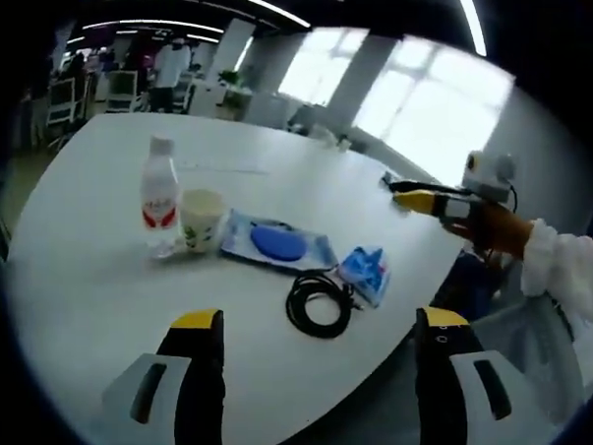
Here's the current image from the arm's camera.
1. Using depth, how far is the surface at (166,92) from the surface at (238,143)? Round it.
The distance is about 226 cm.
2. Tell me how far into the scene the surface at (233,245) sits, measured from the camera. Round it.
Maybe 34 cm.
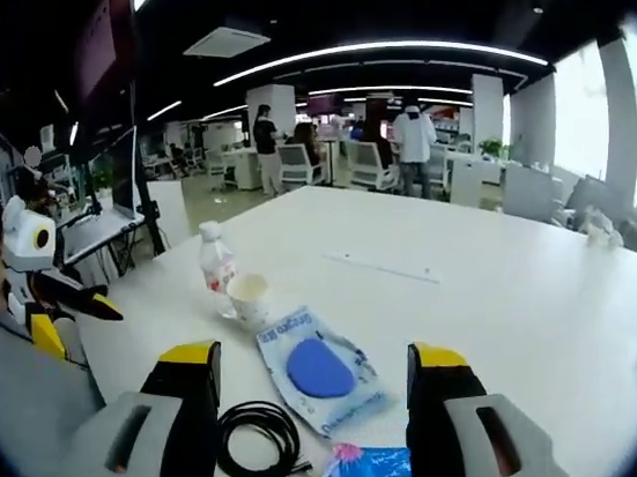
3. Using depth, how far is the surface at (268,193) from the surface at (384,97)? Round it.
The distance is about 230 cm.
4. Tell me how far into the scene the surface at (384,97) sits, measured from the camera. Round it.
Maybe 291 cm.
